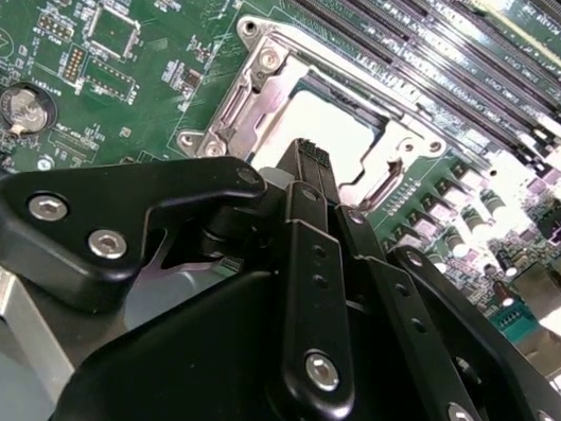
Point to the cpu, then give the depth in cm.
(332, 121), 17.1 cm
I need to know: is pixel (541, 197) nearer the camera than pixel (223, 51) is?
No.
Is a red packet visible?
No.
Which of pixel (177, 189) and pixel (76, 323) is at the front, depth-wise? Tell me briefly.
That would be pixel (76, 323).
